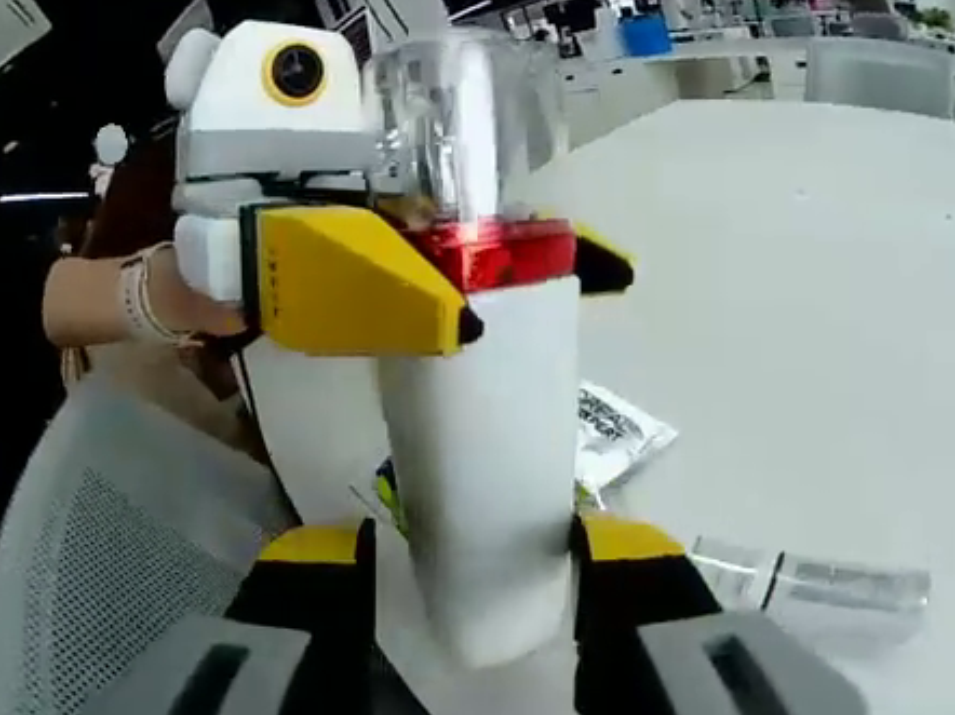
[request] Find the true width of the white tube located at [480, 420].
[reply] Approx. 1.6 in.
[request] How far is the white tube located at [480, 420] from where the picture was taken?
[reply] Approx. 3.4 in.
